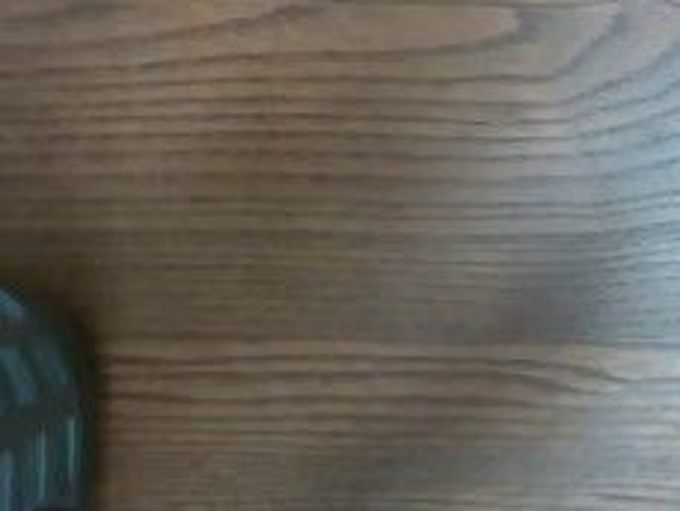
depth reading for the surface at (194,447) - 37.7cm.
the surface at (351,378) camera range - 36.3cm.
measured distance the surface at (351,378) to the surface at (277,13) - 13.5cm.
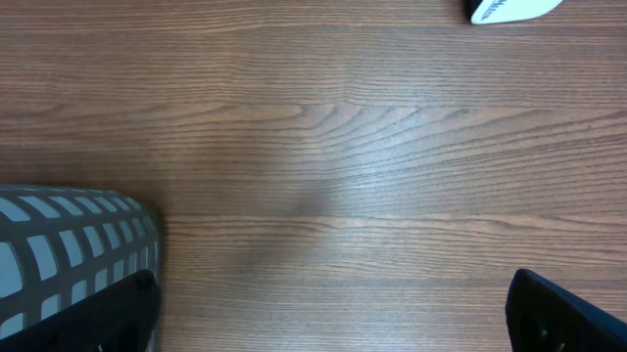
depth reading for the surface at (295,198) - 35.3cm.
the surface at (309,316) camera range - 35.6cm.
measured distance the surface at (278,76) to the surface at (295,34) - 5.0cm.
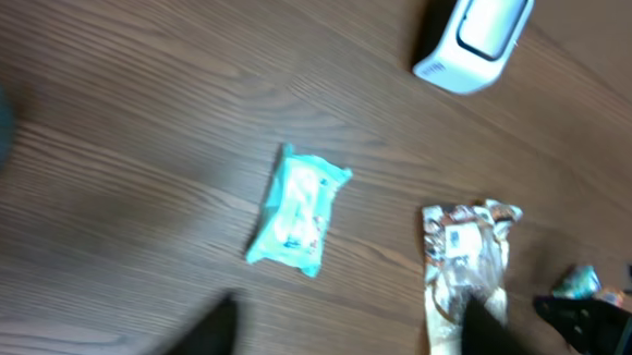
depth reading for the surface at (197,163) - 35.7cm.
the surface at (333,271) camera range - 41.1cm.
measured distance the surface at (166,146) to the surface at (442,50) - 30.5cm.
